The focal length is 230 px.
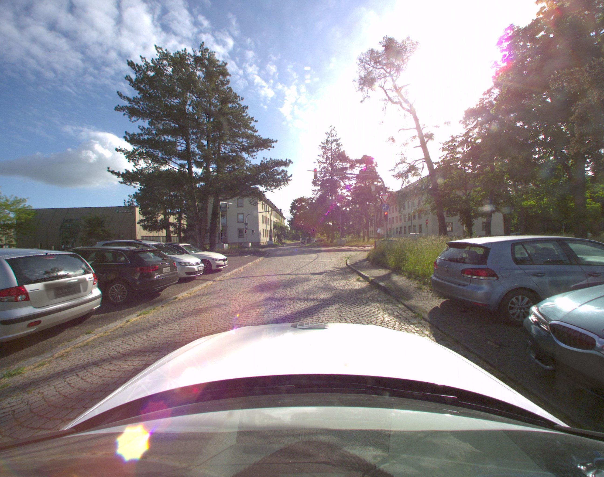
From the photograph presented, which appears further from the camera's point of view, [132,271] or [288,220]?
[288,220]

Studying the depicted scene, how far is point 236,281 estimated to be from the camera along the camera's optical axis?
8.49 metres

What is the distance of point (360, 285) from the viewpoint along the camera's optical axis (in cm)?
736

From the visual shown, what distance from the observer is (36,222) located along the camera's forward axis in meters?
31.4

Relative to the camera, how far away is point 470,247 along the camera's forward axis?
4.38 m

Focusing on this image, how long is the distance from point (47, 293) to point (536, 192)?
26679mm

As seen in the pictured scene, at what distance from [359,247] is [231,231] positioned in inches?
1278

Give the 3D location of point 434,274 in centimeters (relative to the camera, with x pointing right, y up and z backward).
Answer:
(285, -82, -503)

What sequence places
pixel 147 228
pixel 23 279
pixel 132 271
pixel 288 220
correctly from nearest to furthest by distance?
pixel 23 279 → pixel 132 271 → pixel 147 228 → pixel 288 220

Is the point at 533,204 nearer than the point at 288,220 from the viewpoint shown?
Yes

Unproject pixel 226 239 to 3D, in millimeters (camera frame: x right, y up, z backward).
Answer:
(-18268, -557, -52012)

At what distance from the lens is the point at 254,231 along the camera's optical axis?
43.1m

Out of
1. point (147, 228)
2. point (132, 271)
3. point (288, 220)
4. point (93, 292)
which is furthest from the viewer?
point (288, 220)

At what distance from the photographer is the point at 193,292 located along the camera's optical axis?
731 cm

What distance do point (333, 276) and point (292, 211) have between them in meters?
55.4

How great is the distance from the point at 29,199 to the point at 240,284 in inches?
1698

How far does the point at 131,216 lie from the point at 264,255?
47.8 m

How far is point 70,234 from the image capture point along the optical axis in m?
52.1

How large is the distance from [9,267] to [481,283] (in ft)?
24.0

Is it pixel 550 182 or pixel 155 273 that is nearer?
pixel 155 273

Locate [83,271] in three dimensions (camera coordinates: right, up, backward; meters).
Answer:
(-4.28, -0.66, -4.33)

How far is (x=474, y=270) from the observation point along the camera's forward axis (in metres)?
4.10

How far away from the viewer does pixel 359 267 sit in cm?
1097
